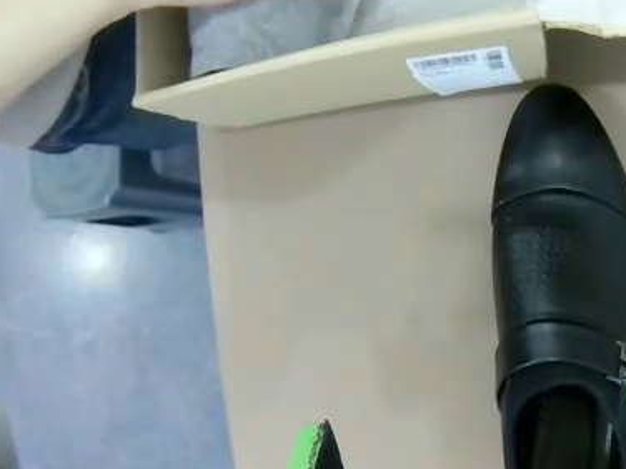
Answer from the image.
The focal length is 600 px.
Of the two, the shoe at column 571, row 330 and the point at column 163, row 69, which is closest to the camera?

the shoe at column 571, row 330

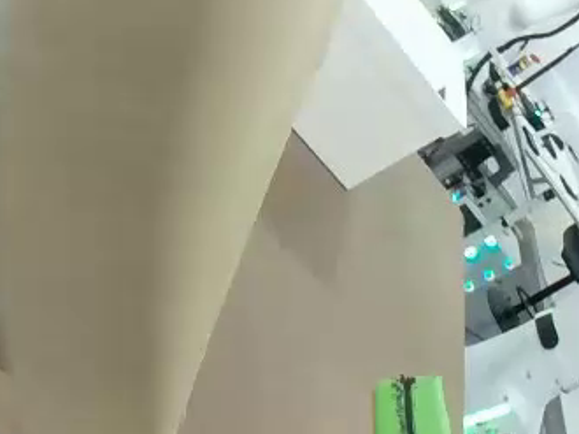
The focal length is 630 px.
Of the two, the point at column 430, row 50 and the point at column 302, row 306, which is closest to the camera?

the point at column 302, row 306

